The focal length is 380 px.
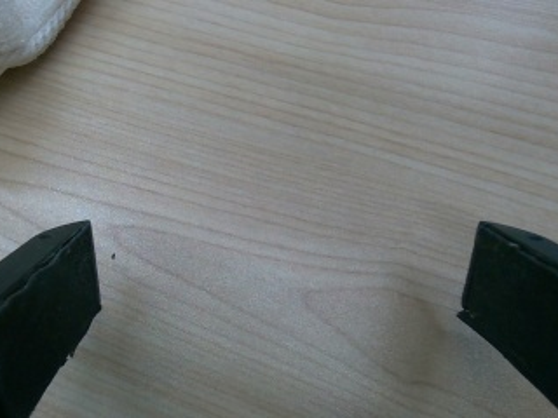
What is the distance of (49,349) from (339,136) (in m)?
0.101

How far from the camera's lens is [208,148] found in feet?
0.397

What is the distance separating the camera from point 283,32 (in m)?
0.144

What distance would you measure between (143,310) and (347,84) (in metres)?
0.101

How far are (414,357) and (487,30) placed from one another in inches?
5.01

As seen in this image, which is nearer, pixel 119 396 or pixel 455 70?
pixel 119 396

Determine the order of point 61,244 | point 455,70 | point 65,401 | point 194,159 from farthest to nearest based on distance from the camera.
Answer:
1. point 455,70
2. point 194,159
3. point 65,401
4. point 61,244

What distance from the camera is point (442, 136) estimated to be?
0.131 metres

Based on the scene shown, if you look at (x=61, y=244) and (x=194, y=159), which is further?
(x=194, y=159)

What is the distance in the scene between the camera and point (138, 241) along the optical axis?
0.352ft

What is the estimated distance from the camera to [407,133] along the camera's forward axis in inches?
5.13

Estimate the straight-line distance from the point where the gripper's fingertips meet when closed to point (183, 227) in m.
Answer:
0.027

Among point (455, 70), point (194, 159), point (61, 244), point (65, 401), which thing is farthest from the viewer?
point (455, 70)

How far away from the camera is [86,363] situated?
93 millimetres

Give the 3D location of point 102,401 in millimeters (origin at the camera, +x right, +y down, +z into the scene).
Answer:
(-44, 48, 91)

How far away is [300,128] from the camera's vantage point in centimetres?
12.7

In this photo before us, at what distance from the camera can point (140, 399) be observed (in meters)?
0.092

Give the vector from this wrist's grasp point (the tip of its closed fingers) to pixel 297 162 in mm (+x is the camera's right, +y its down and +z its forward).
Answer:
(7, -21, 9)

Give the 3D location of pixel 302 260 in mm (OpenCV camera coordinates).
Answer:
(6, 15, 109)

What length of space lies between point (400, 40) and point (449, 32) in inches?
0.80

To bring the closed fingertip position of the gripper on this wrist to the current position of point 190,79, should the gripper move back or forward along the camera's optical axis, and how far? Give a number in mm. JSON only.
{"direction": "forward", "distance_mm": 19}

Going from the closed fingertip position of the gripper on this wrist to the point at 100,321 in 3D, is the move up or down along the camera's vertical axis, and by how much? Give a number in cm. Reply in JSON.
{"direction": "down", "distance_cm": 2.4}

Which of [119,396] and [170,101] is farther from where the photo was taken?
[170,101]

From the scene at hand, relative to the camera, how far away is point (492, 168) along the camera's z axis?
12.7cm

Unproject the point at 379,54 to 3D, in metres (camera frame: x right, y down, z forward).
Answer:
(0.037, -0.057, 0.143)

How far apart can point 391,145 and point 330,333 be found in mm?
64

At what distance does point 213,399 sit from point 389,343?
0.157 feet
